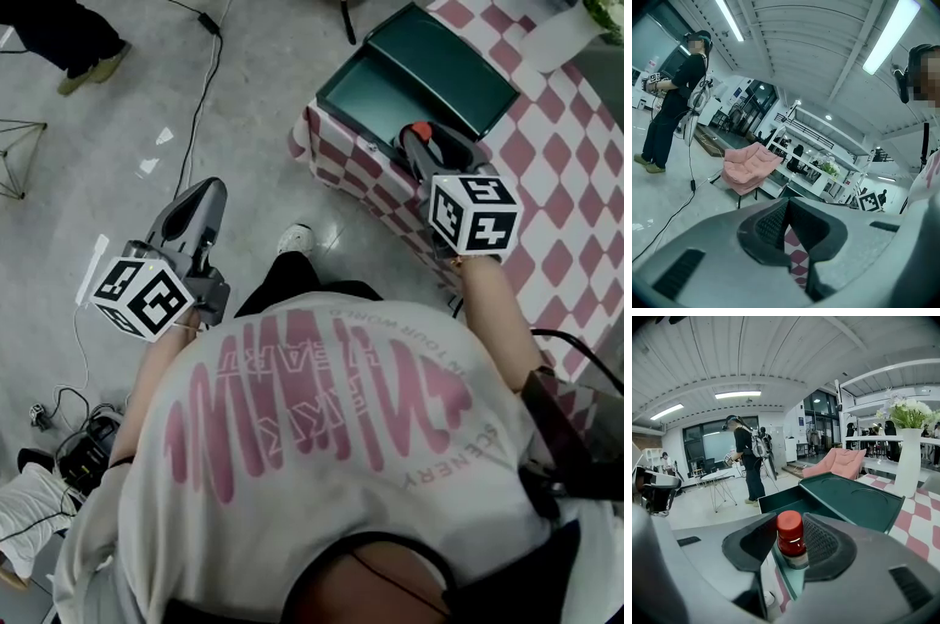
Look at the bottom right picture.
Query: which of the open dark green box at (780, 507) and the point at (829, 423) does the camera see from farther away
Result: point at (829, 423)
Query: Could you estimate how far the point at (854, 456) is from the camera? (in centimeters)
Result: 101.0
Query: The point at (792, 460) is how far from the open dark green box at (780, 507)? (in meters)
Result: 3.932
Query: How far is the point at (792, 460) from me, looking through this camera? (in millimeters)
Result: 4153
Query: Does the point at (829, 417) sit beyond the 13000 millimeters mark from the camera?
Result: no
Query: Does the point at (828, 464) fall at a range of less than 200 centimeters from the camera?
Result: yes
